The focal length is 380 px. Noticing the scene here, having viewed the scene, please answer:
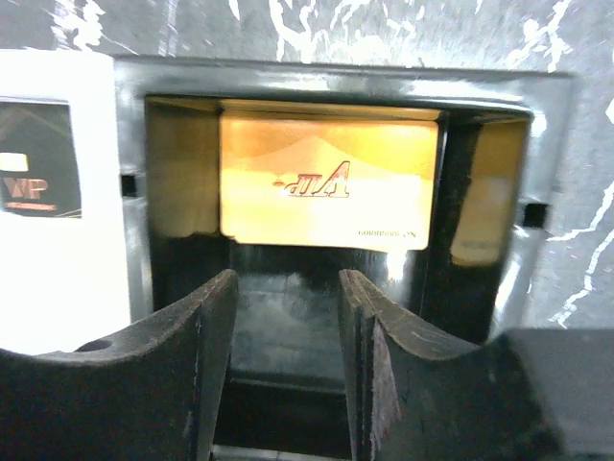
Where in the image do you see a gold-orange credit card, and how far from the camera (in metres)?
(326, 181), 0.159 metres

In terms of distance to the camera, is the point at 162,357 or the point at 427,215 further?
the point at 427,215

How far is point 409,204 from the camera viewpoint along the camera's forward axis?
158 millimetres

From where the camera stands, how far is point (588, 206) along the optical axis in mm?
168

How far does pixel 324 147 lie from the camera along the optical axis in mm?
156

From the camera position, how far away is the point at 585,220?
6.68 inches

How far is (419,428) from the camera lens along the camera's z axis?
2.37 inches

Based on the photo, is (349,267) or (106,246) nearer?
(106,246)

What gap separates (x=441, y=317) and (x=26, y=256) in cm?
21.7

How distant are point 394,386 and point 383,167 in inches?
4.18

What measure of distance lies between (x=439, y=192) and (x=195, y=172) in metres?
0.104

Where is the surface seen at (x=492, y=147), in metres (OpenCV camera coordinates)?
(0.057, -0.027, 0.116)

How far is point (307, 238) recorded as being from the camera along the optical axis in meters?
0.167

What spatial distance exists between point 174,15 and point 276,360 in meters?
0.176

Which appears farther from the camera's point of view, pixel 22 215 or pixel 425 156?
pixel 22 215

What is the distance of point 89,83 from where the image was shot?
100mm

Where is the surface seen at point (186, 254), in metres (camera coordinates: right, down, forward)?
(-0.044, 0.008, 0.137)

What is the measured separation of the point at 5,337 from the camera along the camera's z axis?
0.661ft
